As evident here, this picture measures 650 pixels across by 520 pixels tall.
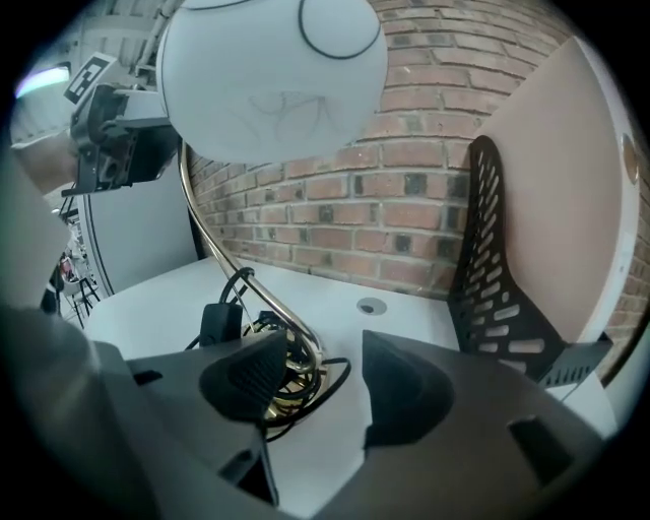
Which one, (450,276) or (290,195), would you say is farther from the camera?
(290,195)

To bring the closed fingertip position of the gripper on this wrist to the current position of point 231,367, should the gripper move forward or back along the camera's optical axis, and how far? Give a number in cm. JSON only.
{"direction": "back", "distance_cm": 6.0}

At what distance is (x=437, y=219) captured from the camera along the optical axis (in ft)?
0.803

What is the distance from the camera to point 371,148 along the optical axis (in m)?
0.258

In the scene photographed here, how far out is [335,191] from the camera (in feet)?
1.059

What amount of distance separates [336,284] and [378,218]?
0.181 metres

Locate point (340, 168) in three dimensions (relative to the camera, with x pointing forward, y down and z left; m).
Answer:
(0.300, -0.194, -0.032)

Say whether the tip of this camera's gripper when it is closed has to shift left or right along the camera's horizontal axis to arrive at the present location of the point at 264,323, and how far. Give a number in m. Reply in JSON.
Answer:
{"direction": "left", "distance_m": 0.057}

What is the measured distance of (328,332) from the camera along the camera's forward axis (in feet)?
0.746

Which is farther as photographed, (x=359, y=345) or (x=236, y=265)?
(x=359, y=345)

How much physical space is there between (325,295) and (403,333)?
6.91 inches

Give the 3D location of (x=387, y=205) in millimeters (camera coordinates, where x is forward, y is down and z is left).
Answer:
(282, -105, -122)

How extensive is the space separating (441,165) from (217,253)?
1.164 ft

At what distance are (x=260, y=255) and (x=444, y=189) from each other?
0.548 metres

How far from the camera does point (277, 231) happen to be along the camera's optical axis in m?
0.444

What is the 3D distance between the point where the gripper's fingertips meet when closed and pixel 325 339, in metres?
0.129

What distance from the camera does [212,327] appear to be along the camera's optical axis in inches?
2.80

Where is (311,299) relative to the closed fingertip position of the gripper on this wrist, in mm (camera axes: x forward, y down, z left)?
(211, 33, 24)

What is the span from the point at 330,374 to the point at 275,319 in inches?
3.78

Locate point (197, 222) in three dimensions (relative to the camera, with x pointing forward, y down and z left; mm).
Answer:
(120, -34, 124)

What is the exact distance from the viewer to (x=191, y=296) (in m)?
0.322

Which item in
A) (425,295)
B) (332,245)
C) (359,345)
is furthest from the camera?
(332,245)

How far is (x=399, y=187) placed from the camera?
260mm

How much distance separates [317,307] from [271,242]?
0.923 ft

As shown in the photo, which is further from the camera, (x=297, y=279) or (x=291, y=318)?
(x=297, y=279)

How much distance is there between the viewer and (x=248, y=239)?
529 mm

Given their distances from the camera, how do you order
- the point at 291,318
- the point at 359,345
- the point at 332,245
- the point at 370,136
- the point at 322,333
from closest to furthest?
1. the point at 291,318
2. the point at 359,345
3. the point at 322,333
4. the point at 370,136
5. the point at 332,245
